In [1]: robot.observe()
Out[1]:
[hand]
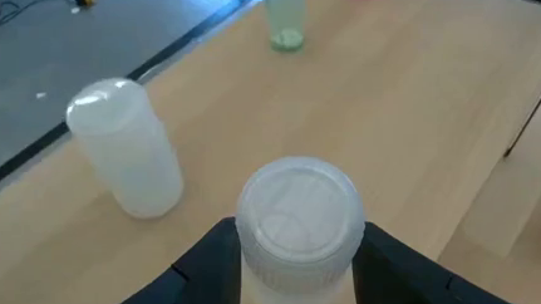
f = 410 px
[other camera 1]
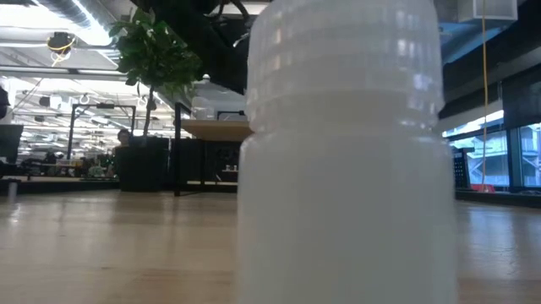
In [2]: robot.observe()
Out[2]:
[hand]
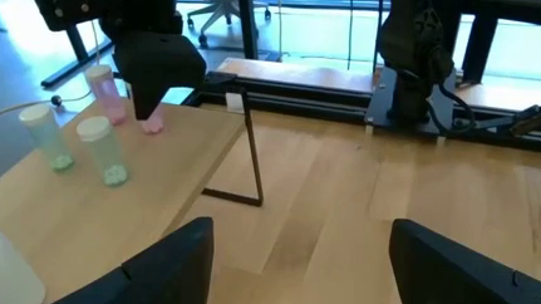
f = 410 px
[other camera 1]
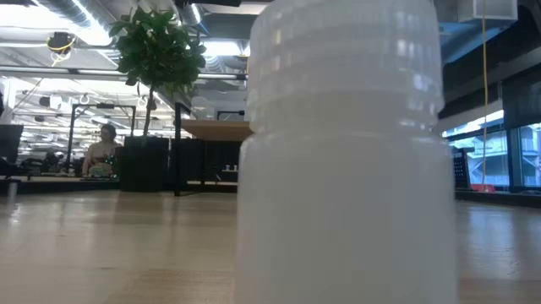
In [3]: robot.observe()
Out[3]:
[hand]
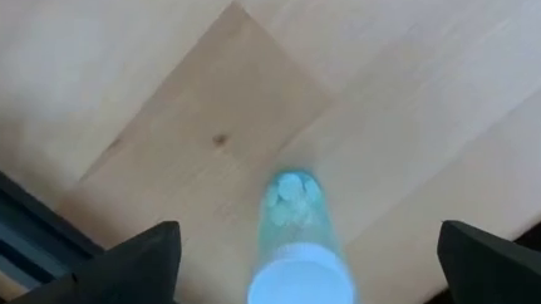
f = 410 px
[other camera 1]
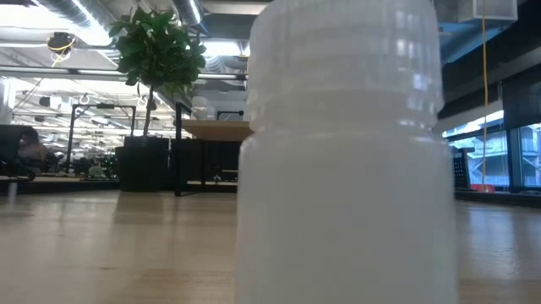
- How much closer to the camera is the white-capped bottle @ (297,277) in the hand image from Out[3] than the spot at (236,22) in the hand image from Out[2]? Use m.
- 2.980 meters.
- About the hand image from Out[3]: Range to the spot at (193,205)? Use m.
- 0.159 meters.
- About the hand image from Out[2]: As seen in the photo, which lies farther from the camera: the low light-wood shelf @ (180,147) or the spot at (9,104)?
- The spot at (9,104).
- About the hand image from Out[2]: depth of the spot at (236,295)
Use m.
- 0.434 meters.
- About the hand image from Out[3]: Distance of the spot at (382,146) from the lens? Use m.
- 0.150 meters.
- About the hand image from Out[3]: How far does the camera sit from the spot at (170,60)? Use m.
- 0.141 meters.
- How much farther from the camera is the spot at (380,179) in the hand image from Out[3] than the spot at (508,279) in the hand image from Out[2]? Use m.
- 0.082 meters.
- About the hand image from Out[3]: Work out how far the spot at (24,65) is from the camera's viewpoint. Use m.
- 0.142 meters.
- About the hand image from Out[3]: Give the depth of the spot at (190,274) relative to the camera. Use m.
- 0.170 meters.
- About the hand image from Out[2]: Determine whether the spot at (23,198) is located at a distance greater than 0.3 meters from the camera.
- Yes.
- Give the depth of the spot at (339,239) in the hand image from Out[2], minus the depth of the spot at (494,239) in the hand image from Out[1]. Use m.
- 0.157 meters.
